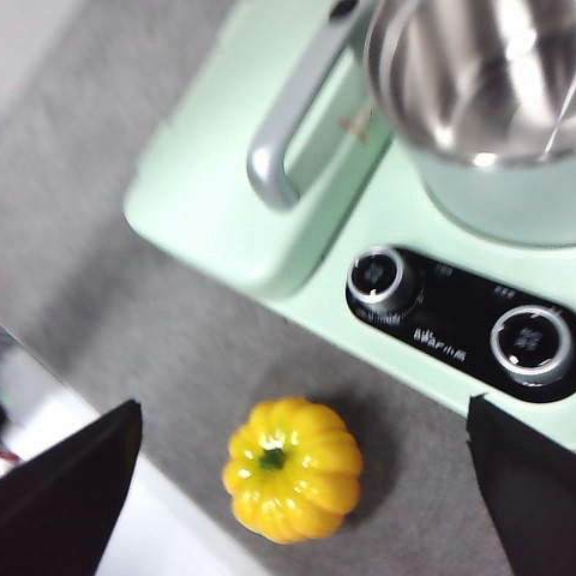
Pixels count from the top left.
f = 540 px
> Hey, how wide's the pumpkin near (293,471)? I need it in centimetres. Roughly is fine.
It measures about 8 centimetres.
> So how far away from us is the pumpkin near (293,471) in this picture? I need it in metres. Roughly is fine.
I'd estimate 0.30 metres.
